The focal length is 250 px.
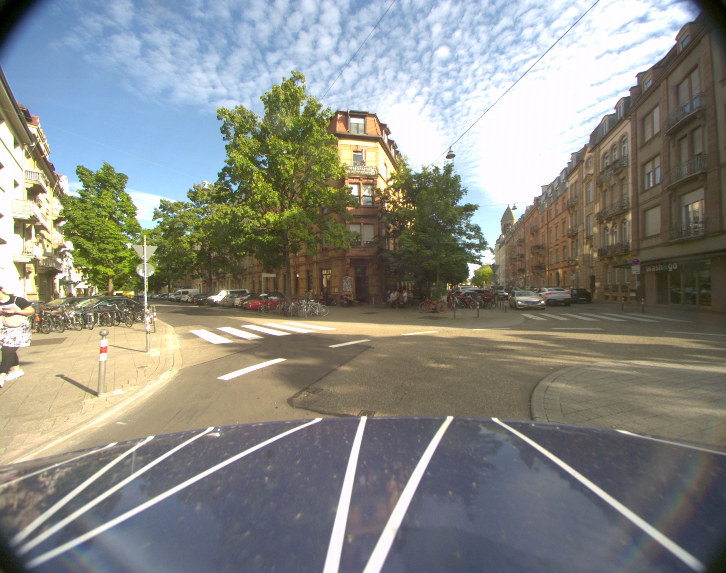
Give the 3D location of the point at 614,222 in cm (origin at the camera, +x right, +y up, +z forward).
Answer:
(2261, 600, 2302)

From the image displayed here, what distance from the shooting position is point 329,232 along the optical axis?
56.7ft

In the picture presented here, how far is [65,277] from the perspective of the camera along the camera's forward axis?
108ft

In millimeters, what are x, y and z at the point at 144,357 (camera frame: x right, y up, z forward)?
(-5703, -1775, 6601)

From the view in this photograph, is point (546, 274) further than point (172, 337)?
Yes

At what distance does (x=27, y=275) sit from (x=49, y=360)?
2372cm

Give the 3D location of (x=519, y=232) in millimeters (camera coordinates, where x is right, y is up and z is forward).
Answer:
(38185, 13904, 62891)

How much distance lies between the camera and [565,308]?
62.2 ft

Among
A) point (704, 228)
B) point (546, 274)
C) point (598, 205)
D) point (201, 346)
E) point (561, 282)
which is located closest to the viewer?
point (201, 346)

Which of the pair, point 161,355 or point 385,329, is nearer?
point 161,355

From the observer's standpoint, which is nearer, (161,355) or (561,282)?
(161,355)

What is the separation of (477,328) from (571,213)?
32.3 m

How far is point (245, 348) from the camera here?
7522 mm

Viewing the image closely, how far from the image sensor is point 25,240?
2028 cm

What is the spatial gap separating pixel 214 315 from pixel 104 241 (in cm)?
1139

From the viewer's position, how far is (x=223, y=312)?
22684 mm

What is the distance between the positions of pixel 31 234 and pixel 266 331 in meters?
28.4

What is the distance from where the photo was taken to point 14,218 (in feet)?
59.5

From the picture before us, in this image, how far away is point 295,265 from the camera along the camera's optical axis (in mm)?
28919

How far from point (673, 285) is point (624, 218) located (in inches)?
300

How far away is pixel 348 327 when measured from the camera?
11.8 m

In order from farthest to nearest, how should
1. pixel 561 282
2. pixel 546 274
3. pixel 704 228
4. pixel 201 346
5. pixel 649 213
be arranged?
pixel 546 274, pixel 561 282, pixel 649 213, pixel 704 228, pixel 201 346

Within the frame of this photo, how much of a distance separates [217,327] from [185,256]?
79.9 ft
